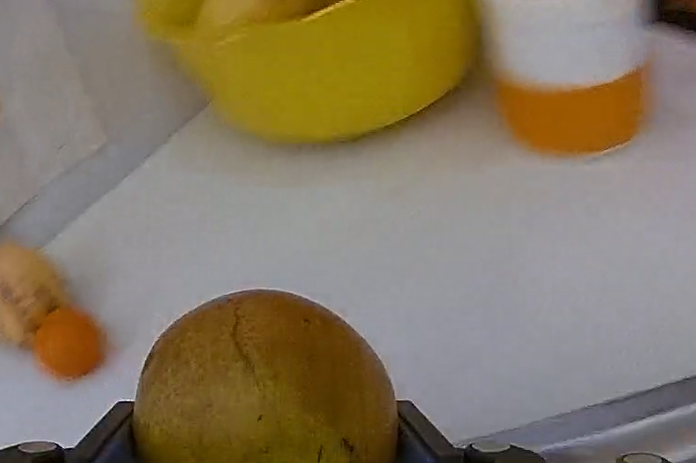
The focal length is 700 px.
Tap the orange-and-white cup on its right side, camera view. Does the orange-and-white cup end up farther or closer, relative to the small orange seen at (67, 341)?
Closer.
A tight bounding box around the small orange seen at (67, 341) must grow to also include the orange-and-white cup. Which side edge has to be pushed outward, the right or left one?
Right.
If the orange-and-white cup rested centered on top of the small orange seen at (67, 341), would it hide the small orange seen at (67, 341) from a camera looking straight down?
Yes.
Someone mistakenly called the smaller of these two the bigger one. Which did they call bigger, the small orange seen at (67, 341) or the orange-and-white cup?
The small orange.
